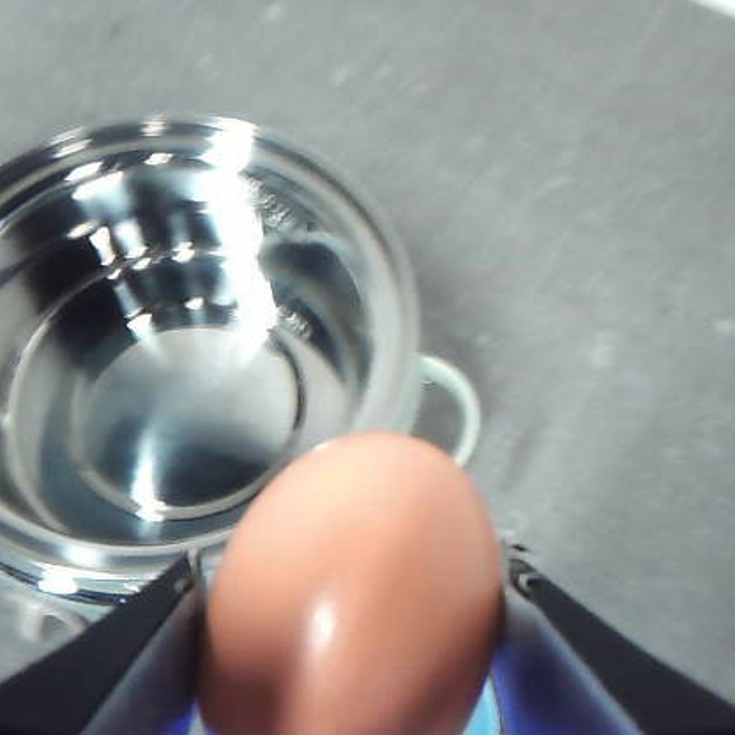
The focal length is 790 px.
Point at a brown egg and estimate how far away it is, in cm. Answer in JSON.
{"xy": [354, 610], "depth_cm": 10.1}
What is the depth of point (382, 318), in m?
0.365
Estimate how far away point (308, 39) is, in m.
0.609
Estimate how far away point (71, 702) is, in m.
0.083
